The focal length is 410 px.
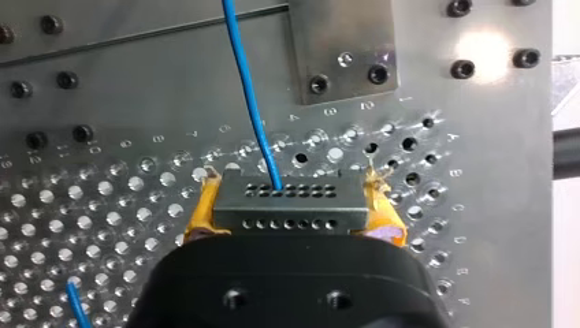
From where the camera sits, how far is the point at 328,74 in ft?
0.702

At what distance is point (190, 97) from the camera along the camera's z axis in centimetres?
23.0

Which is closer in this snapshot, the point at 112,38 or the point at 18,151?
the point at 112,38

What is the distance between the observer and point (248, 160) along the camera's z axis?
0.236 meters

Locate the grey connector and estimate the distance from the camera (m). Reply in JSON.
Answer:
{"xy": [274, 220], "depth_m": 0.112}

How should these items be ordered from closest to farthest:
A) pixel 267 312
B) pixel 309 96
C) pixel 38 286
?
1. pixel 267 312
2. pixel 309 96
3. pixel 38 286

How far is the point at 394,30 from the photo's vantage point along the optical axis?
0.686 ft

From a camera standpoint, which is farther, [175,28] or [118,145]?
[118,145]

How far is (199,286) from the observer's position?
0.073 metres

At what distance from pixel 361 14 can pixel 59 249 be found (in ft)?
0.763

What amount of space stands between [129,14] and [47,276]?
0.586 ft

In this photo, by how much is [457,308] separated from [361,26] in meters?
0.172

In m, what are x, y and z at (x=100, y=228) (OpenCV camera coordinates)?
(-0.118, 0.038, 0.258)

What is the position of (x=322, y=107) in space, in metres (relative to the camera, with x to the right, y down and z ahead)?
(0.018, -0.034, 0.223)

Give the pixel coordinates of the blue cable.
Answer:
[249, 96]

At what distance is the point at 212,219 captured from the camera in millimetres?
114

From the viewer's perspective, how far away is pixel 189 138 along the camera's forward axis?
236 millimetres

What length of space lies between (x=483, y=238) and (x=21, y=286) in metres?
0.297

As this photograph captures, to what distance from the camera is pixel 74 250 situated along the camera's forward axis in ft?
0.866
